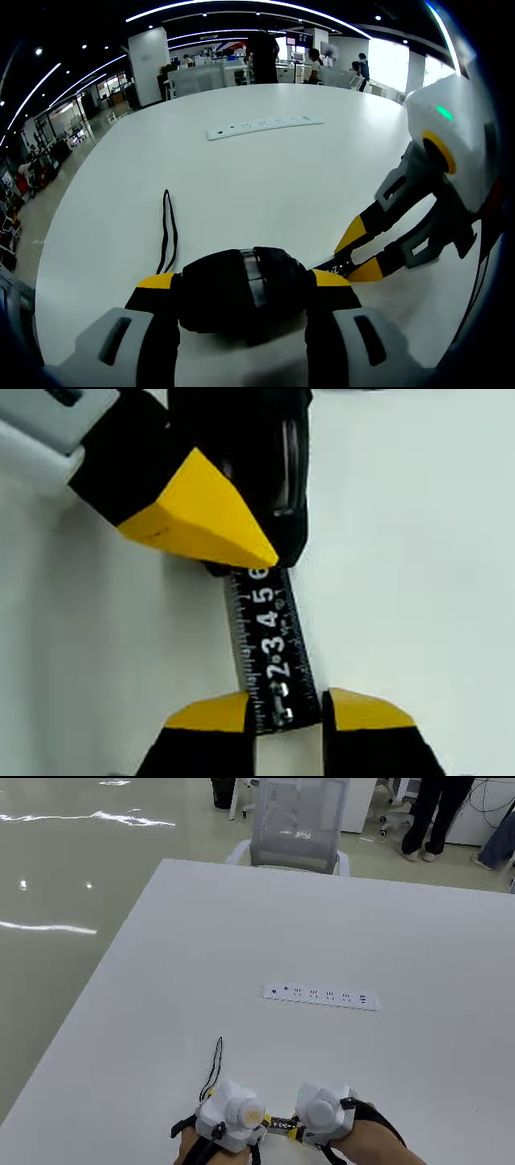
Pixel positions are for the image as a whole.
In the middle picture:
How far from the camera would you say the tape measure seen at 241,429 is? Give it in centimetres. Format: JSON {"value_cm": 9.7}
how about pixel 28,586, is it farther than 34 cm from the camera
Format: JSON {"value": false}
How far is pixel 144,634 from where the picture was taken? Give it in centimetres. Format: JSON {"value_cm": 14.5}
